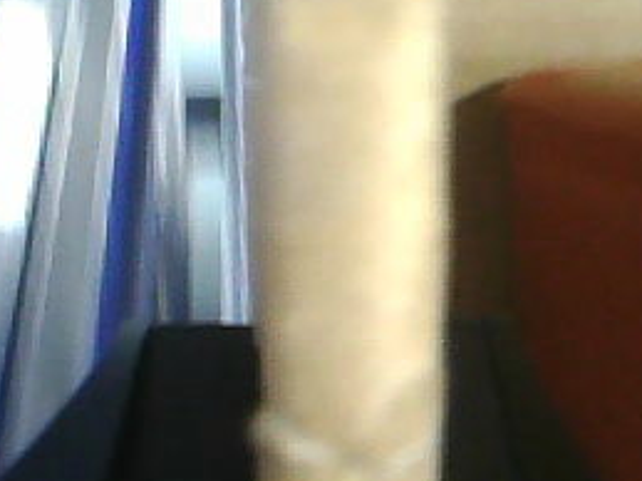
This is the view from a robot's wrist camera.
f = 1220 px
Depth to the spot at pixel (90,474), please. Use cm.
Depth: 8.5 centimetres.

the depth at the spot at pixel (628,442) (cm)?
Depth: 23.5 centimetres.

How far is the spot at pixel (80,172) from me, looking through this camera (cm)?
52.1 centimetres from the camera.

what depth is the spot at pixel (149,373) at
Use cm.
9.9 centimetres, roughly.

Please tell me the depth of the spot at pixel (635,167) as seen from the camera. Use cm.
The spot at pixel (635,167) sits about 20.5 centimetres away.

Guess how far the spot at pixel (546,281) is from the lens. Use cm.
Its depth is about 24.9 centimetres.

